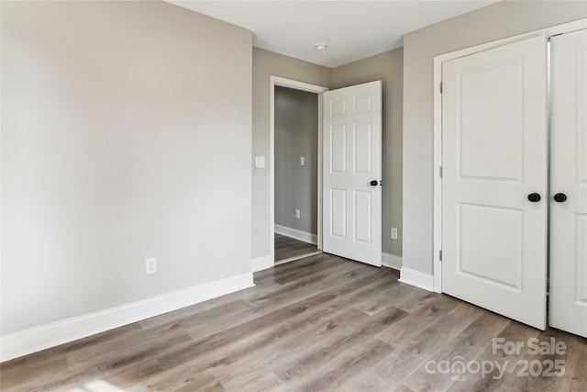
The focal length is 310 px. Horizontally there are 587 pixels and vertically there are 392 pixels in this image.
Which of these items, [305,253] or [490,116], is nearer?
[490,116]

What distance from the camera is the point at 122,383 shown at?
64.6 inches

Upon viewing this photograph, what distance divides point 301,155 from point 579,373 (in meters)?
3.60

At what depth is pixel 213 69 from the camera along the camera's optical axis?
2.62 meters

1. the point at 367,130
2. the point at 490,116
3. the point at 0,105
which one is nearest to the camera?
the point at 0,105

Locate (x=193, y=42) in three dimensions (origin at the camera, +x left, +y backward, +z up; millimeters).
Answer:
(796, -2504, 1225)

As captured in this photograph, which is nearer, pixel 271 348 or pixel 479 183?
pixel 271 348

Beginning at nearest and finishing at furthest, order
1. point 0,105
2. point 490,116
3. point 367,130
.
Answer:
point 0,105, point 490,116, point 367,130

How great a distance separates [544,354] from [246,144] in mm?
2604

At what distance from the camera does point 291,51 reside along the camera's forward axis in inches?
134

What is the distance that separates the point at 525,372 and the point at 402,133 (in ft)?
7.51

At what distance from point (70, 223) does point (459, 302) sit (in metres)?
2.95

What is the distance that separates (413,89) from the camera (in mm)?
2912

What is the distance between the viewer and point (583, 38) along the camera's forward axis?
6.42 ft

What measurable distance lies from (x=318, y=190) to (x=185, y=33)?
2376mm

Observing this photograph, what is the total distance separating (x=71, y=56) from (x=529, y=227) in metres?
3.24

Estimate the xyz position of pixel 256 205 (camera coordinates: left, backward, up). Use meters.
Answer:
(0.40, -3.40, -0.10)

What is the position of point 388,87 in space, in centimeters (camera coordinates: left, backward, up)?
(-103, -341, 118)

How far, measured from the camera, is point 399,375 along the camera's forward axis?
1.70 meters

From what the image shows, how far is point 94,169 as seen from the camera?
208 cm

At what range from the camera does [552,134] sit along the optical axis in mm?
2109

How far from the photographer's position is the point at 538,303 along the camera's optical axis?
7.06 ft

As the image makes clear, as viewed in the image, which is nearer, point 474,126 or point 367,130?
point 474,126
